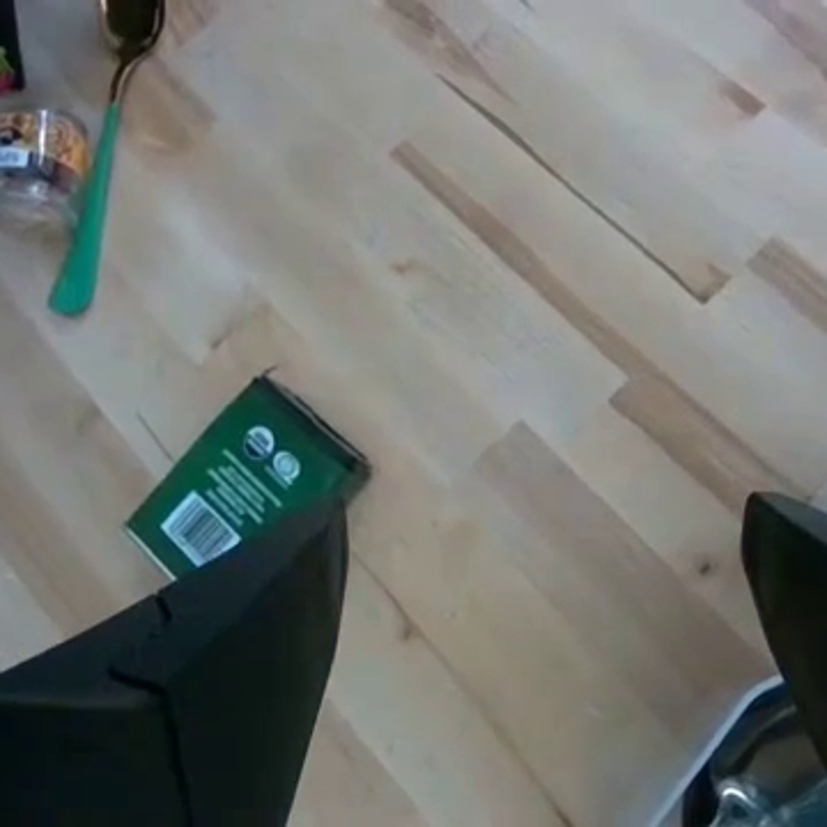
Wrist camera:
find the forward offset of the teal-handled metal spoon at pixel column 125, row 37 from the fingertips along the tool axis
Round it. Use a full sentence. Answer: Along where the gripper points, the separation between its tips and the teal-handled metal spoon at pixel column 125, row 37 is 33cm.
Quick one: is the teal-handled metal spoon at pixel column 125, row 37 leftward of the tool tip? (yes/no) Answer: yes
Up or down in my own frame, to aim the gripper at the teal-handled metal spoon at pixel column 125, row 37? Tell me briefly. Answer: You'd move up.
